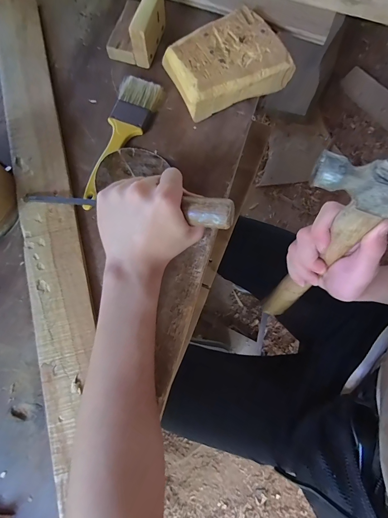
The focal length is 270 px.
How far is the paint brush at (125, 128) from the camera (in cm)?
33.2
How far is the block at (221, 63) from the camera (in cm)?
33.8
